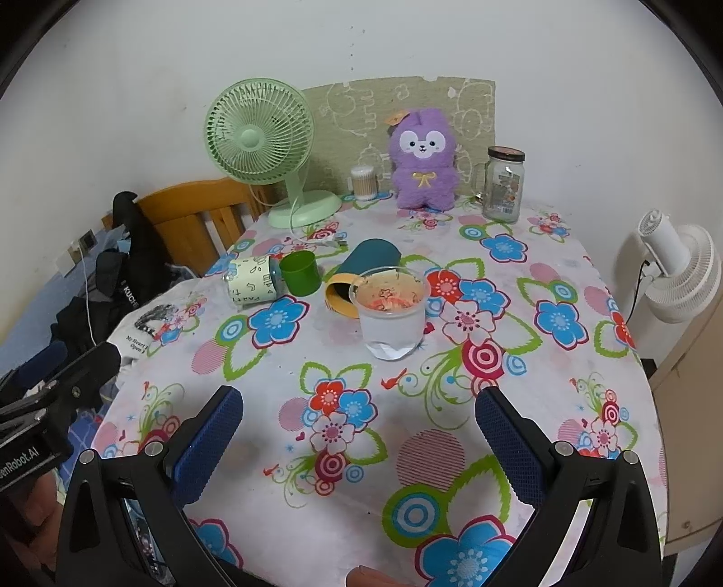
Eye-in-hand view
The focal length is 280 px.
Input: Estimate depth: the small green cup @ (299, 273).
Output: Roughly 0.358 metres
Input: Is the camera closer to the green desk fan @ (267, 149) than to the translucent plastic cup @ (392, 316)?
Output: No
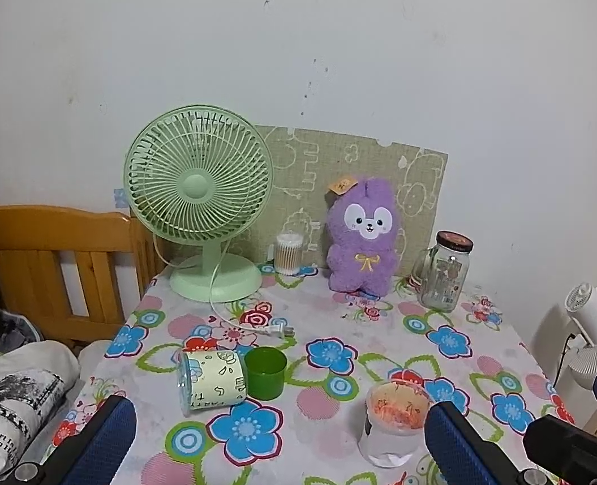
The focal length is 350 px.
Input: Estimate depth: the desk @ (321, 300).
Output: Roughly 0.614 metres
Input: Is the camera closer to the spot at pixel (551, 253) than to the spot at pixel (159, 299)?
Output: No
